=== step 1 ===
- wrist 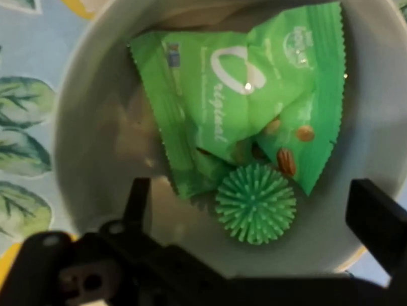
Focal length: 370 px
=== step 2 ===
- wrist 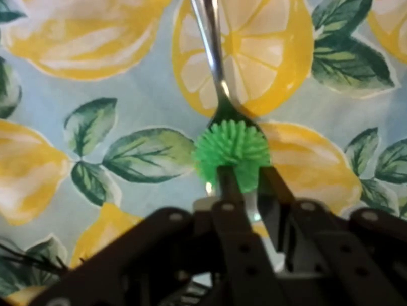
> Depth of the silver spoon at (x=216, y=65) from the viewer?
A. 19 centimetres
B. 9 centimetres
A
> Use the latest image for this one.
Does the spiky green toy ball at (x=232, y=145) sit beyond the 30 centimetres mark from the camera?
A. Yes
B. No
B
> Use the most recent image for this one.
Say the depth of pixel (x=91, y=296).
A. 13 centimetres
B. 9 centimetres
B
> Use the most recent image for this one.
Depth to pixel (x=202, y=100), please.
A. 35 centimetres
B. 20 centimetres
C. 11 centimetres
B
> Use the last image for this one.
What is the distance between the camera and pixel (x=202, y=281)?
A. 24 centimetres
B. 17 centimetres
A
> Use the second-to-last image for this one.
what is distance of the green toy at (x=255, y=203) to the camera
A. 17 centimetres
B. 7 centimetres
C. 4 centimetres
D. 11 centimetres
A
